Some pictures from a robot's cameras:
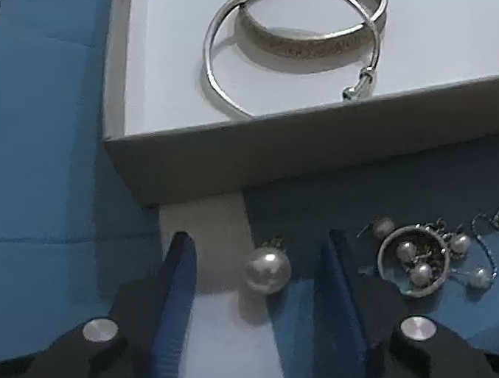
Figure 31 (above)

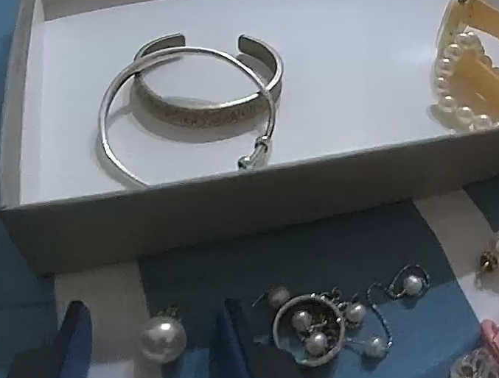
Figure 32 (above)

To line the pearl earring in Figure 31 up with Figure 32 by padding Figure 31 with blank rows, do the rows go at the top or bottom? top
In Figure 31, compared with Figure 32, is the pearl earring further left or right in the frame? right
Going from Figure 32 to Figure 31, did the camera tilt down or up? down
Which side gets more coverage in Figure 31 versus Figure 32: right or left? left
